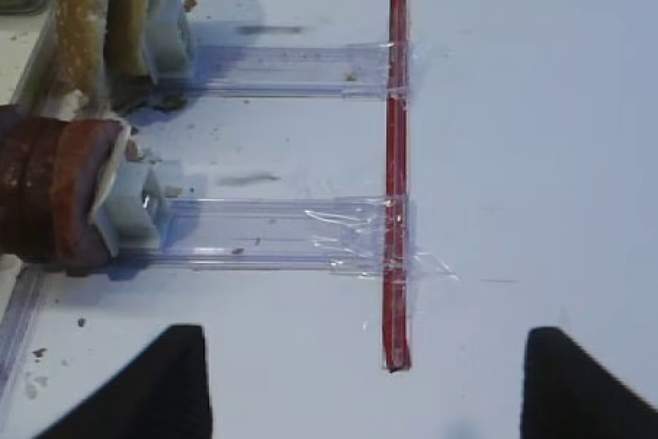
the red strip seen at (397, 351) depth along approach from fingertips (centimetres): 15
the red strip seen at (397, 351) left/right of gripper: right
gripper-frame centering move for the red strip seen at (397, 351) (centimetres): right: 1, then down: 10
